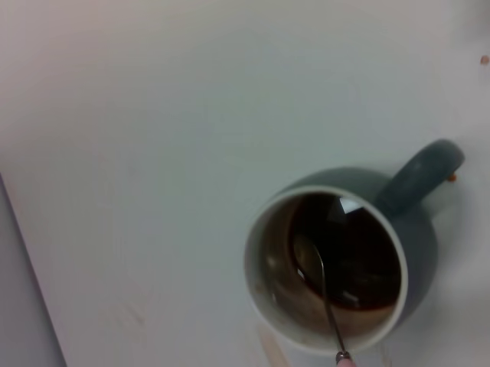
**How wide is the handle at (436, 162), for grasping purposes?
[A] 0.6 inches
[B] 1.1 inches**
[A]

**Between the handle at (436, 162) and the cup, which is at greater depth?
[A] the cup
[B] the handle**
[A]

